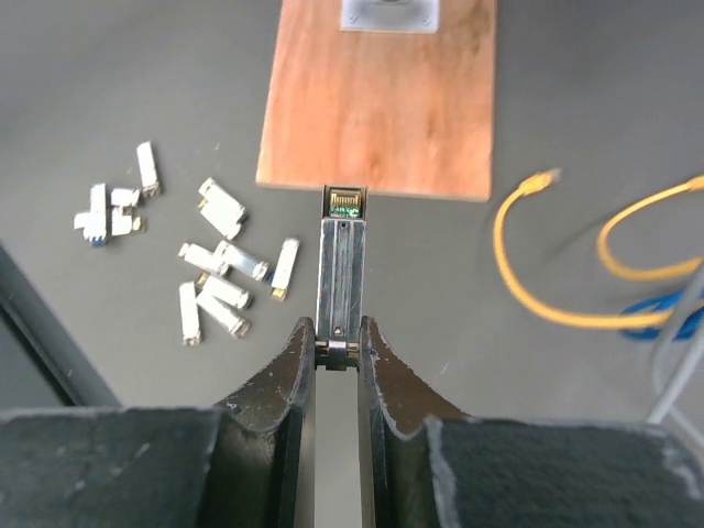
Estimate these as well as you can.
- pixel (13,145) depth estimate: 17.6 inches
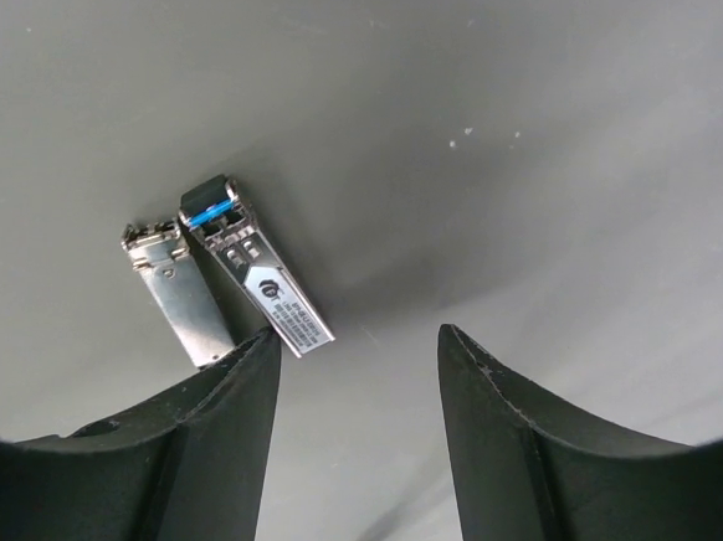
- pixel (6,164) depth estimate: 4.2 inches
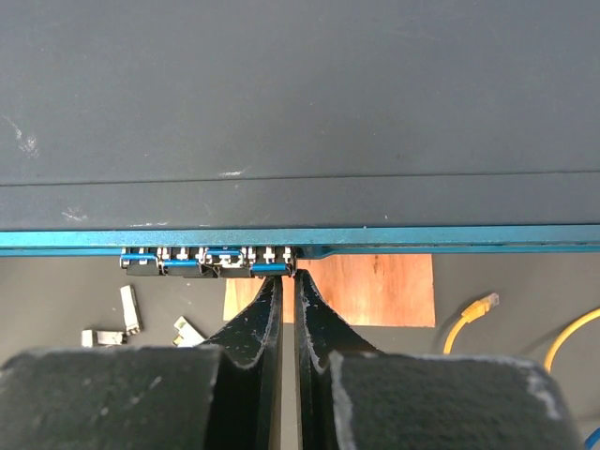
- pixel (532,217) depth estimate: 4.2 inches
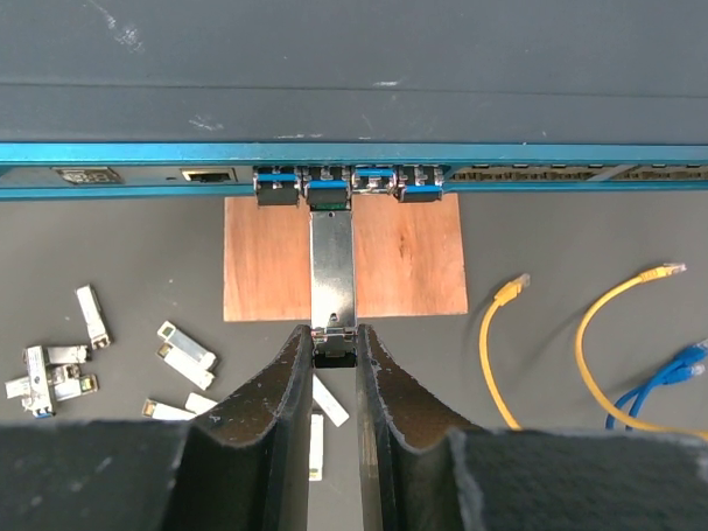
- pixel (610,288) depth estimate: 17.9 inches
